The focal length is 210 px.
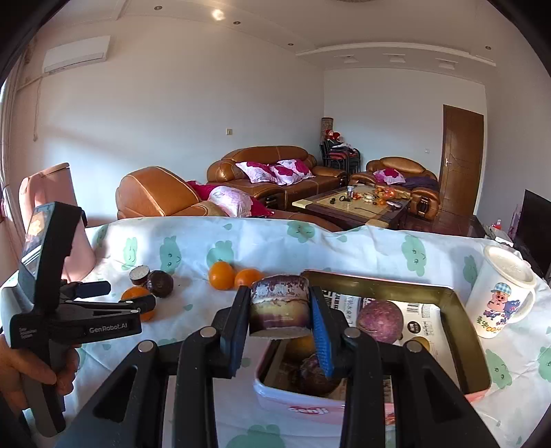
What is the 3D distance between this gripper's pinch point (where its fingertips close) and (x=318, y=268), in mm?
161

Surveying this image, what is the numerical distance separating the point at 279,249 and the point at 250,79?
3324 millimetres

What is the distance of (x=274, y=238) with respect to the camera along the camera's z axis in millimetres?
297

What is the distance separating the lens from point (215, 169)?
2501 mm

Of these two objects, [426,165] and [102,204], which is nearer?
[102,204]

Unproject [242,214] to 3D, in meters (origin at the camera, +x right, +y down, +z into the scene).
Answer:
(-0.230, -0.149, 1.364)

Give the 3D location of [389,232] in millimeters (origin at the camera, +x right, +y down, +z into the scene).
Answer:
(173, -7, 296)

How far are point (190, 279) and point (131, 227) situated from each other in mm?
175

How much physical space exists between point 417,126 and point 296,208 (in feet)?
11.153

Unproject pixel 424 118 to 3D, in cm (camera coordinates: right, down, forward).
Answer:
(281.1, -227.0, 284.1)

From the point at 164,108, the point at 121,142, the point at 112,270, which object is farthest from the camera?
the point at 164,108

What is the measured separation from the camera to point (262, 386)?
114 millimetres

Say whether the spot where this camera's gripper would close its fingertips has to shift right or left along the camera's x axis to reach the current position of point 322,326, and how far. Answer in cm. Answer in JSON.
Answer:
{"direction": "right", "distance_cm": 1.8}

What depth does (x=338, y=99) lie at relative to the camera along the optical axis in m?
3.796

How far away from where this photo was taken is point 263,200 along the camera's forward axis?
84.39 inches

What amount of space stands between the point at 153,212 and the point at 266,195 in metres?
1.276

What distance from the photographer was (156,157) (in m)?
2.001

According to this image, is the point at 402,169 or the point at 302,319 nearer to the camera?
the point at 302,319

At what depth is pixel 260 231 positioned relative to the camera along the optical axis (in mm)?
308

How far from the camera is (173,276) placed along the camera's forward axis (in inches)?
11.63

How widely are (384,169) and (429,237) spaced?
11.524ft

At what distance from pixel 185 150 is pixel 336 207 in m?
1.894

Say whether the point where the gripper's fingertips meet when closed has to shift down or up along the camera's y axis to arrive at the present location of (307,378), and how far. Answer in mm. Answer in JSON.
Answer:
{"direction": "down", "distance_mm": 75}

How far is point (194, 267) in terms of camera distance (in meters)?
0.305

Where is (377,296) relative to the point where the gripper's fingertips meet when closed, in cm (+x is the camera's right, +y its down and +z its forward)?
(12.1, 3.7, 10.3)

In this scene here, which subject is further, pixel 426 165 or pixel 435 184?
pixel 426 165

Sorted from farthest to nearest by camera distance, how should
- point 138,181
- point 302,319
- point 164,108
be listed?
point 164,108
point 138,181
point 302,319
